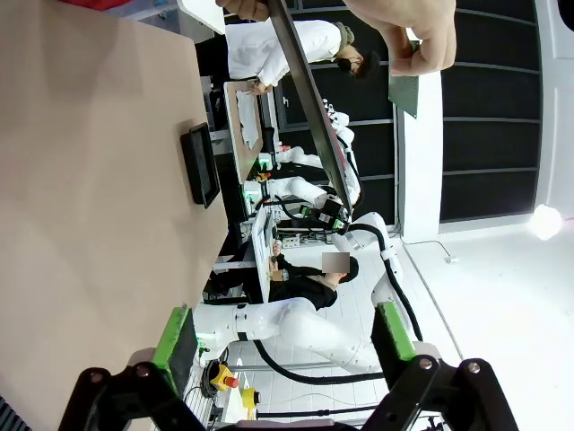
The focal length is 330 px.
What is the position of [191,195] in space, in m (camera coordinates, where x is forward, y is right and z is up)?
(0.725, -0.219, 0.058)

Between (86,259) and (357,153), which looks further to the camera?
(357,153)

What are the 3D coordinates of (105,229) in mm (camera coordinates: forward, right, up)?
(382, -238, -12)

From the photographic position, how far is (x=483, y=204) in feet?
15.876

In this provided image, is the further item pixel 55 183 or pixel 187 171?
pixel 187 171

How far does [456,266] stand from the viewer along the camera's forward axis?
411.5 centimetres

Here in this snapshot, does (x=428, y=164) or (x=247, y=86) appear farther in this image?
(x=428, y=164)

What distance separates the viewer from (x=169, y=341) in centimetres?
11.4

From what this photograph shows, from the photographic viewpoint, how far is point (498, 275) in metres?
3.712

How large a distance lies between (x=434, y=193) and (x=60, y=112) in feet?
16.558

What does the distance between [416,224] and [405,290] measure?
4.581ft

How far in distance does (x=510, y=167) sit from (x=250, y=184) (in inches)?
186.68

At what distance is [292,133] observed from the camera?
4.655 metres

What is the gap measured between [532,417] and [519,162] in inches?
163.69

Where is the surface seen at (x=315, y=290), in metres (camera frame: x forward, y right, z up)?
(2.867, 0.255, -0.628)

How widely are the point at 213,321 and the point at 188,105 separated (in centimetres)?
61.2

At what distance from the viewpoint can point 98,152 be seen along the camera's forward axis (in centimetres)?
37.4

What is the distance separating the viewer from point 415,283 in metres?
3.968

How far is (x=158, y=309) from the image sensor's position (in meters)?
0.501

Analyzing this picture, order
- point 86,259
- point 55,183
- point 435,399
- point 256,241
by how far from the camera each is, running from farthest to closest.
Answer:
point 256,241, point 86,259, point 55,183, point 435,399

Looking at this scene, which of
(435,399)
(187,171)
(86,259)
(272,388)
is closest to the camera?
(435,399)

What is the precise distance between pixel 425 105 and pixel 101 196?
4.578m

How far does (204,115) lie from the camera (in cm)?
84.9
